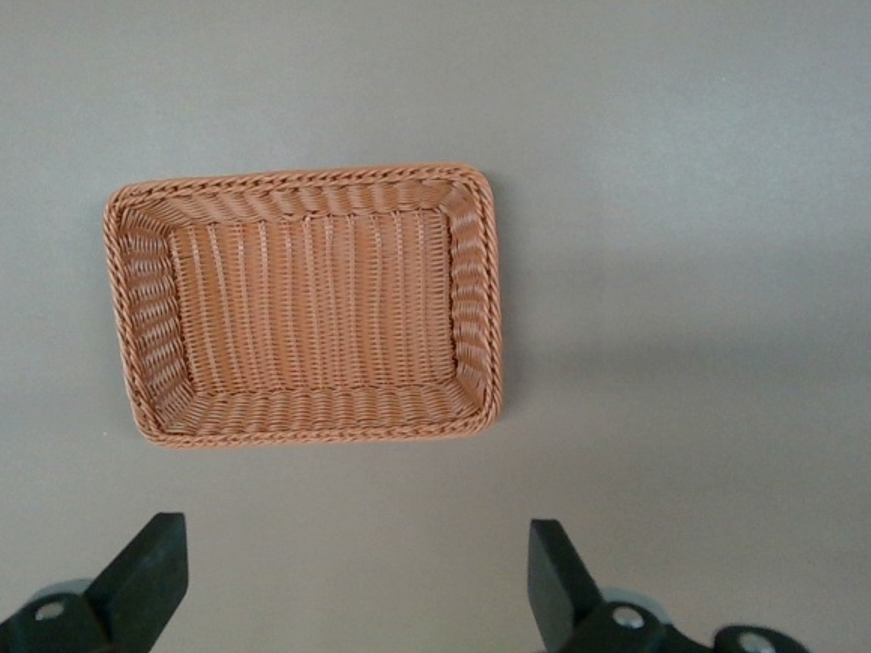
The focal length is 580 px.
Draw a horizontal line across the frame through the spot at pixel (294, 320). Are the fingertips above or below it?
below
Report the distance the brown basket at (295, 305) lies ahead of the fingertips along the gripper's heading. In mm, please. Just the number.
422
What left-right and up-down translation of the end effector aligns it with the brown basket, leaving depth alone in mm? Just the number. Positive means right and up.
(-90, +51)
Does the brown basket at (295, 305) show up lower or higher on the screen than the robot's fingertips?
higher
